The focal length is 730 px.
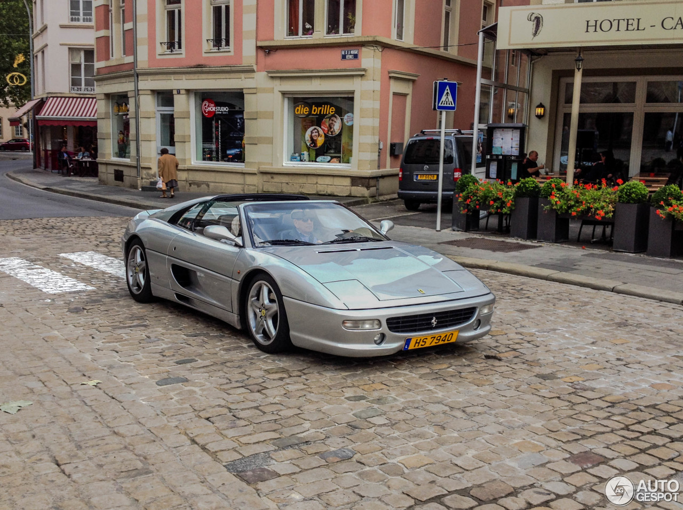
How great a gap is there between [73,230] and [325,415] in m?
11.2

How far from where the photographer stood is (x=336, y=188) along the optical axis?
21750 mm

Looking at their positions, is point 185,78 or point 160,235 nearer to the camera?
point 160,235

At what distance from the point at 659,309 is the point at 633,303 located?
0.34 meters

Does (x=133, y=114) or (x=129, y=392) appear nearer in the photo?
(x=129, y=392)

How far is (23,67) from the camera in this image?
53.0 m

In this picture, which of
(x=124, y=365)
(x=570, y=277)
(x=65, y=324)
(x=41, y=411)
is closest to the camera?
(x=41, y=411)

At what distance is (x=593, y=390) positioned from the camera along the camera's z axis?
567cm

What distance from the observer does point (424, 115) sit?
23719mm

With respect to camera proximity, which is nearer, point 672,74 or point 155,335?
point 155,335

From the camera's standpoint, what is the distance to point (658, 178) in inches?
701

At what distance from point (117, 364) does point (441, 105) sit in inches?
396

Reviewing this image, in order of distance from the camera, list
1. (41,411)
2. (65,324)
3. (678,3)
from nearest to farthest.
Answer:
1. (41,411)
2. (65,324)
3. (678,3)

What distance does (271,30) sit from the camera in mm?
22750

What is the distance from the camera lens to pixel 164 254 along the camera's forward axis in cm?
783

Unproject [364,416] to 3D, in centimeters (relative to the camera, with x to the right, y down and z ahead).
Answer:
(15, 110, 498)

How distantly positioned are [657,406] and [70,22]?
39026 mm

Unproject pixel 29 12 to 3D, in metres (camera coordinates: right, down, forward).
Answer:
(-16.42, -12.77, 38.56)

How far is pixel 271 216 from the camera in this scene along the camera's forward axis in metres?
7.16

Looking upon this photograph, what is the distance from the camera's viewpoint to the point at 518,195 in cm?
1368

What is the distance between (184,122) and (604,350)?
20.7 metres

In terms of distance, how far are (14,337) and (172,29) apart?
20.7 m

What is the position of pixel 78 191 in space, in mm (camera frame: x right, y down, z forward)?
(-9281, -2247, 25859)
